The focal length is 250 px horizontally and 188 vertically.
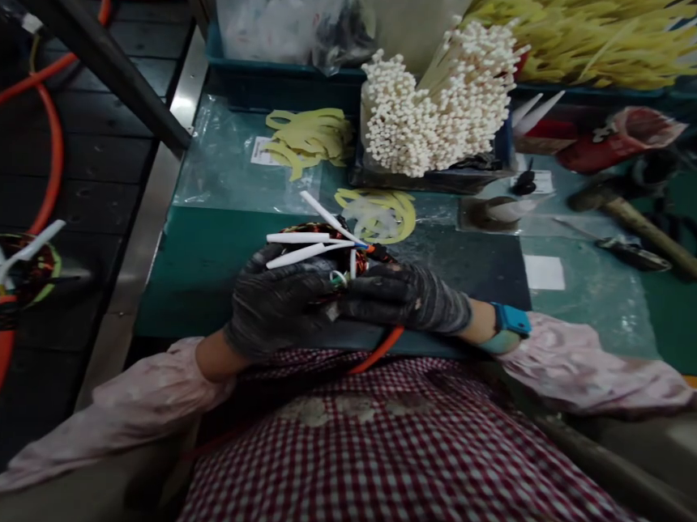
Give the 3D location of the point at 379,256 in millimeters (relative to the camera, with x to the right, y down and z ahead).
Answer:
(29, -7, 265)

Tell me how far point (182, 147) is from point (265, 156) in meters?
0.120

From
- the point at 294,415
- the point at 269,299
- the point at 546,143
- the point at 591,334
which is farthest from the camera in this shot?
the point at 546,143

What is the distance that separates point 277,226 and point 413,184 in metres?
0.209

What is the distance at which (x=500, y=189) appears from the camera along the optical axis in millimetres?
416

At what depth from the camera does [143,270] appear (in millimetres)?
304

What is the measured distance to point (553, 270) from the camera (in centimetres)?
43.9

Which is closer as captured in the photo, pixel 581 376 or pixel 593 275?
pixel 581 376

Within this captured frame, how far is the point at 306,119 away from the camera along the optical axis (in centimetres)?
36.5

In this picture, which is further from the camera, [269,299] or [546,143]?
[546,143]

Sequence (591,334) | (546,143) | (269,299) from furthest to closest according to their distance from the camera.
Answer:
(546,143) → (591,334) → (269,299)

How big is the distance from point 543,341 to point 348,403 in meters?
0.207

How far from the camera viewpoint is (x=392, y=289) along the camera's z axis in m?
0.218

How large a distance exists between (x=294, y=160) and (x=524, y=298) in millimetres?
409

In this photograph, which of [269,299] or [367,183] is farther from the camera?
[367,183]

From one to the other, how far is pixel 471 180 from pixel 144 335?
51.9cm

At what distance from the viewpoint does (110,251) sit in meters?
0.301

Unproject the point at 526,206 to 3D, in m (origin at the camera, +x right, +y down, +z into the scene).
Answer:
(0.207, -0.087, 0.336)

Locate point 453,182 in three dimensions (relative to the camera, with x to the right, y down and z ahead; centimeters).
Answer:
(14.3, -14.7, 37.7)

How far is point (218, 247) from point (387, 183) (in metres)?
0.263

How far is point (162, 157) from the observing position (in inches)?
12.79

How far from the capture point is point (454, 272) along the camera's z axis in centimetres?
37.8

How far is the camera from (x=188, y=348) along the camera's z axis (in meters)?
0.251
